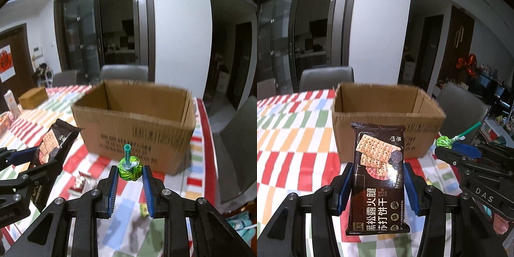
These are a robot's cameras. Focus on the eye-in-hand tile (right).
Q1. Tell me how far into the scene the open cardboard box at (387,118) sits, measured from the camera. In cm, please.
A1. Approximately 21.0 centimeters.

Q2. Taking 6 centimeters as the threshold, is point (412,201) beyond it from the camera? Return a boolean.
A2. true

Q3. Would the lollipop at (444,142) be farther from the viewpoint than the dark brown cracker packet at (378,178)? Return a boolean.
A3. true

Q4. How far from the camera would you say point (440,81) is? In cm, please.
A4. It's 217.2 centimeters away.

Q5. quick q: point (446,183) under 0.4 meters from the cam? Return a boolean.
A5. true

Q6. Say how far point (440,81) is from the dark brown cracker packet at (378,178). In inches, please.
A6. It's about 100.4 inches.

